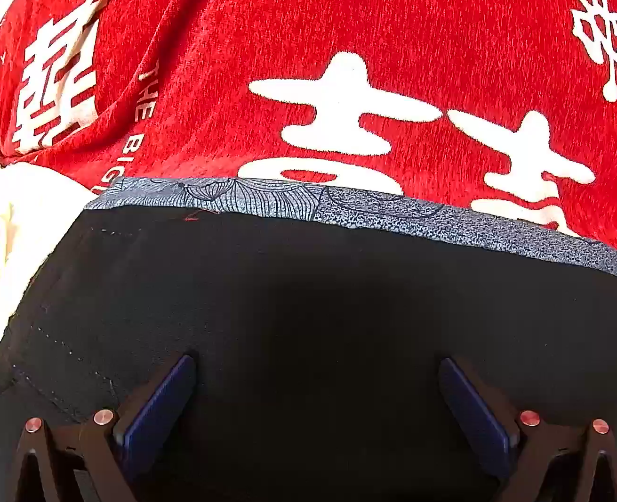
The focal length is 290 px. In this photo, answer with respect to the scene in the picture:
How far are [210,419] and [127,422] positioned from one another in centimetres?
4.0

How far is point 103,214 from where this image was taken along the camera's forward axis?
0.182m

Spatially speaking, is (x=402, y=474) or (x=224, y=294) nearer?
(x=402, y=474)

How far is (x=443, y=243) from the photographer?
0.473 ft

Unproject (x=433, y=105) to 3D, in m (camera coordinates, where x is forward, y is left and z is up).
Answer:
(0.225, -0.113, 0.135)

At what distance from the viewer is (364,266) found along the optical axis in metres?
0.137

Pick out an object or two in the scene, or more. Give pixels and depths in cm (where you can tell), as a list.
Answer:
- red cover (361, 20)
- pants (267, 289): 13.1 cm

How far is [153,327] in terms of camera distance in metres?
0.117

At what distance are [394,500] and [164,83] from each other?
16.94 inches

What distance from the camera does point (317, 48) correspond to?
228mm

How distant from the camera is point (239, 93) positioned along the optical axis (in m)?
0.265

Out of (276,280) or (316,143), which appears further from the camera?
(316,143)

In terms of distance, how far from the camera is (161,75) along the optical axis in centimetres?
28.3

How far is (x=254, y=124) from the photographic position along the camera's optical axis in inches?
10.60

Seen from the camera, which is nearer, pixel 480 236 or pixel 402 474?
pixel 402 474

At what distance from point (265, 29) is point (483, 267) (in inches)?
11.23

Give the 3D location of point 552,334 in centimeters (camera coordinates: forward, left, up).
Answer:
(10.5, -12.5, -4.0)

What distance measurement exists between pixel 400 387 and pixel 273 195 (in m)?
0.130
